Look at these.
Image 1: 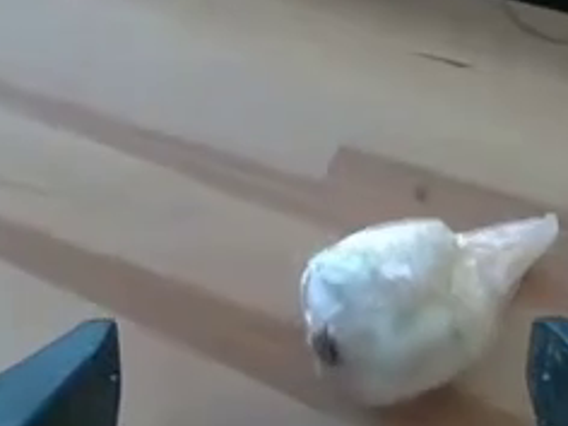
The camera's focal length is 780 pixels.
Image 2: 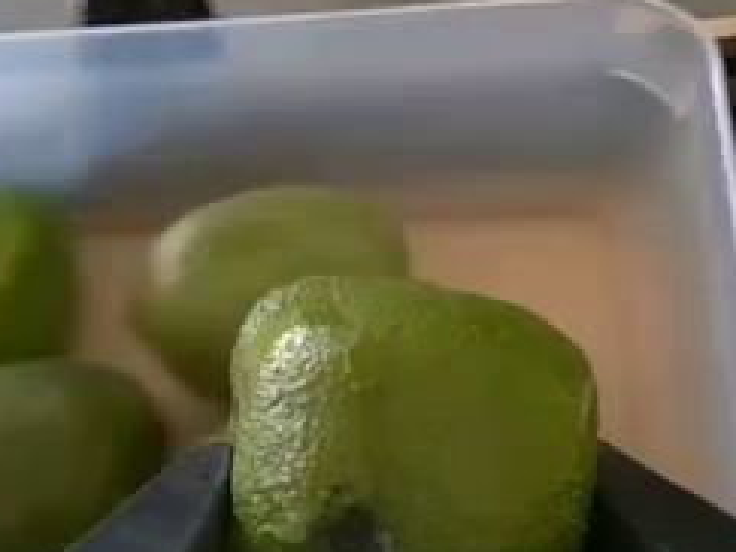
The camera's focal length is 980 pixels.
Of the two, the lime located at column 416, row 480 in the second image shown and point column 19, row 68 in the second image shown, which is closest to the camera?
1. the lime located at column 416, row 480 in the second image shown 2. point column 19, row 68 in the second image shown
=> 1
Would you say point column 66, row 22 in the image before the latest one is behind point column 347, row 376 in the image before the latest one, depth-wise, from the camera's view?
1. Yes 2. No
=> 1
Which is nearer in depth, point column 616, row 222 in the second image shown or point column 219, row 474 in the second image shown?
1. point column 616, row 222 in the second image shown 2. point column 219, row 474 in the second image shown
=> 2
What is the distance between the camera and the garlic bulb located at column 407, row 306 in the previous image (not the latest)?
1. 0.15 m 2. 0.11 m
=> 1
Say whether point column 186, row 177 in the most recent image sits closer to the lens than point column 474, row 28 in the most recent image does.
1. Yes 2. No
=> 2
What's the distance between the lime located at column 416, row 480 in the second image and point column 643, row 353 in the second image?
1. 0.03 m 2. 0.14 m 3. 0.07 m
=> 2
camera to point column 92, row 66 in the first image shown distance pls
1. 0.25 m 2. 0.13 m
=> 1
